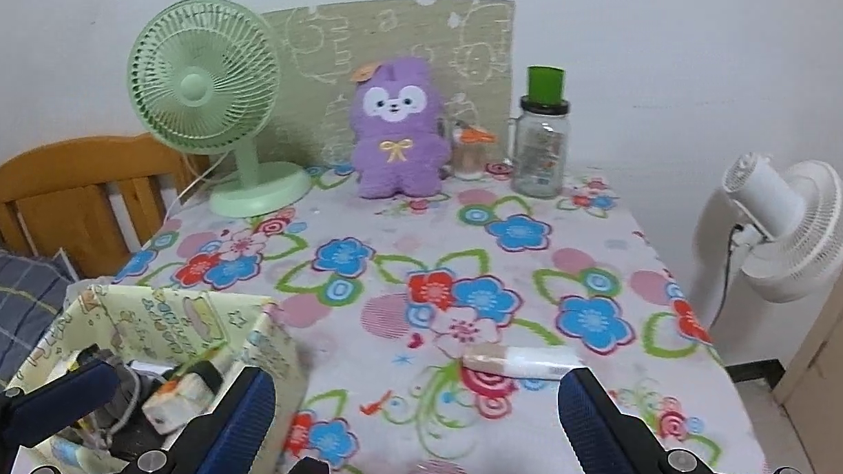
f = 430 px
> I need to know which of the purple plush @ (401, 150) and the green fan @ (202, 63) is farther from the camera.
That would be the purple plush.
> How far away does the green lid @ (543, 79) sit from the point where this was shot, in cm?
Estimated at 51.8 cm.
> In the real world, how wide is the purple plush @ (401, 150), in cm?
Probably around 12.5 cm.
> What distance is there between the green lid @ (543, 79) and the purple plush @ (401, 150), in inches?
It comes to 8.7 in.
